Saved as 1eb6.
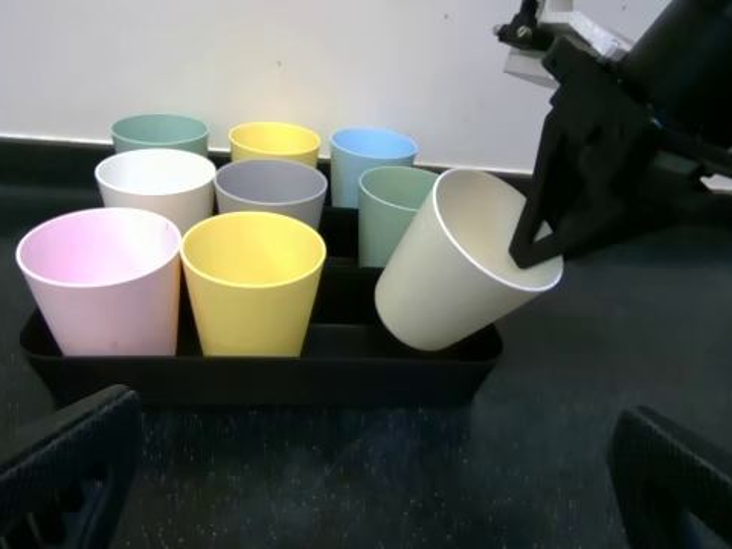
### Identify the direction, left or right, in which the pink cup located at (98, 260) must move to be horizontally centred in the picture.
right

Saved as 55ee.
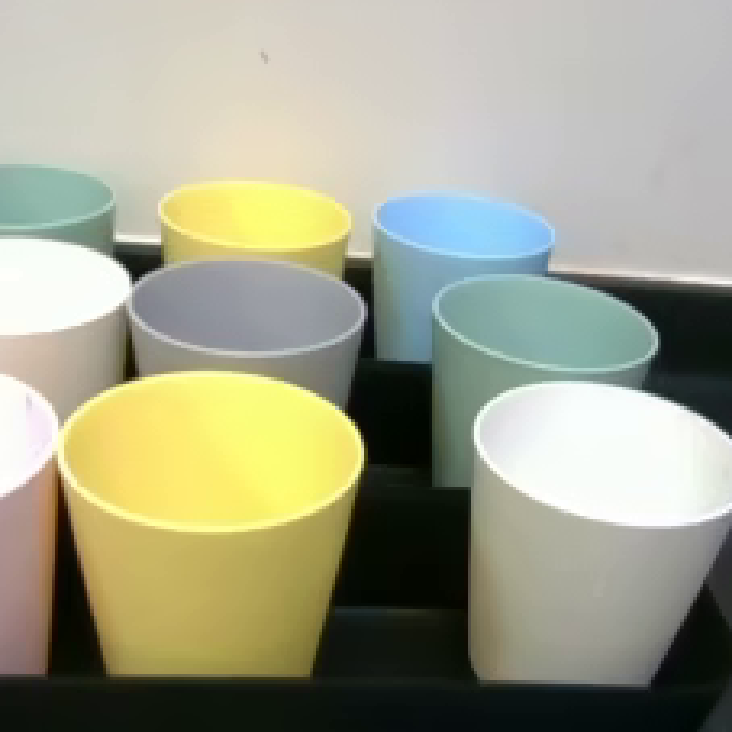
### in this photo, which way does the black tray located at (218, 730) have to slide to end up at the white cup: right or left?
right

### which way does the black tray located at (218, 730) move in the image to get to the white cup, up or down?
up

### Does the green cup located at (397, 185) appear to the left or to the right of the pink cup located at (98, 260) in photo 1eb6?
right

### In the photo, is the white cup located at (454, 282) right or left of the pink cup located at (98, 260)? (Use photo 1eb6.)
right

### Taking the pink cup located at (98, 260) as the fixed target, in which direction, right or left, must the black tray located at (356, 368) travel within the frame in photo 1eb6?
left

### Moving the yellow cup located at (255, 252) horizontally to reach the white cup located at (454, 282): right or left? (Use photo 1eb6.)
right

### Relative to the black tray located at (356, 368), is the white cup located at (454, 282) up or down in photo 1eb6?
up

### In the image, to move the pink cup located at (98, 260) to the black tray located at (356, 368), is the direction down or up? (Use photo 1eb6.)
down

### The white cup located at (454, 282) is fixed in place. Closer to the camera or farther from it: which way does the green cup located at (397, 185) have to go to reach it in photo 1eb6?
closer

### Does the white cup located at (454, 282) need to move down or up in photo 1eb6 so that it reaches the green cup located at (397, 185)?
up

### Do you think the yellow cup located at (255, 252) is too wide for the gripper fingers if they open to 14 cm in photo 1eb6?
no

